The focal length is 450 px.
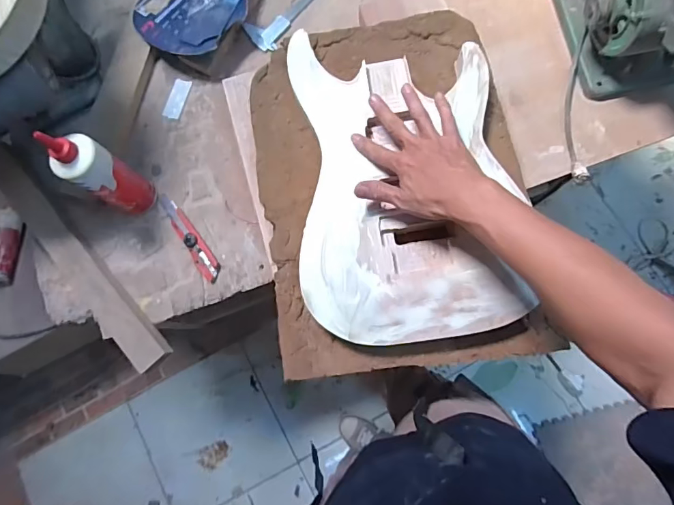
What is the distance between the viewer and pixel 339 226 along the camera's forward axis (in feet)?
1.89

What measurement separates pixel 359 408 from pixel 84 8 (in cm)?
118.8

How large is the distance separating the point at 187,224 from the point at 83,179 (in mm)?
182

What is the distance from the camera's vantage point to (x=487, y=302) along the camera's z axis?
21.80 inches

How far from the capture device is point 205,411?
4.541ft

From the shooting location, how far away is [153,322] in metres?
0.72

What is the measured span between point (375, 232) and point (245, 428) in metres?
1.03

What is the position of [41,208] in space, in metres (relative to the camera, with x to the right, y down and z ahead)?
(-0.504, -0.075, 0.751)

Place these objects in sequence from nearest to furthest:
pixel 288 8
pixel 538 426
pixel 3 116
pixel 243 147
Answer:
pixel 3 116 → pixel 243 147 → pixel 288 8 → pixel 538 426

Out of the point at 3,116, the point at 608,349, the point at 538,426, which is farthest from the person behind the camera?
the point at 538,426

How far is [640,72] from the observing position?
0.70 meters

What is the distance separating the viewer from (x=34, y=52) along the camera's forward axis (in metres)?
0.54

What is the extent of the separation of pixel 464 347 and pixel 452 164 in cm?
23.5

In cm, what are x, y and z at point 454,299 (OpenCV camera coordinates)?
(14.0, 5.6, 55.4)

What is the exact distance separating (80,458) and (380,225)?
1.31m

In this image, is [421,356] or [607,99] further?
[607,99]

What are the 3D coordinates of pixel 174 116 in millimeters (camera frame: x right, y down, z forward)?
(-289, -241, 778)

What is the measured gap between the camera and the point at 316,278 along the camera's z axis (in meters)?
0.57

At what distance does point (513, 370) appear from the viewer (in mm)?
1356

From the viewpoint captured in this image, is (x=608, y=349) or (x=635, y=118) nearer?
(x=608, y=349)

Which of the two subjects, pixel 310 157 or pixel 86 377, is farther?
pixel 86 377

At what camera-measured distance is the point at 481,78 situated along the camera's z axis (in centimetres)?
59.8

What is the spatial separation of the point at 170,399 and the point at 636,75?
54.96 inches
